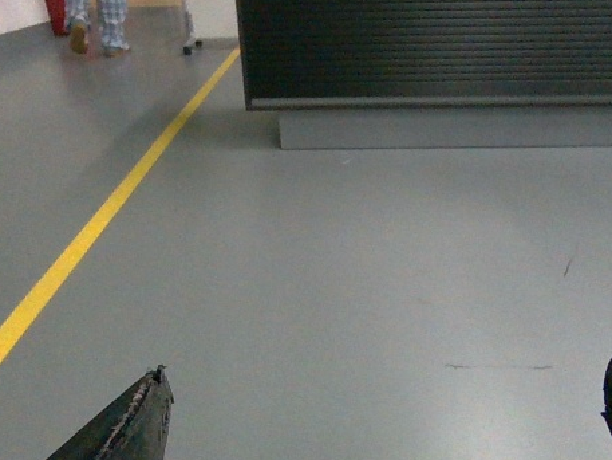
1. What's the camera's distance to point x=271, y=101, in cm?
About 169.3 cm from the camera.
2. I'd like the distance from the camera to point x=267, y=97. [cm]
Point x=267, y=97 sits about 169.1 cm away.
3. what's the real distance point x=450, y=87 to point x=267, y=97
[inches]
Somewhere around 22.1 in.
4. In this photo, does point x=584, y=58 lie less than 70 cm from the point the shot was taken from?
No.
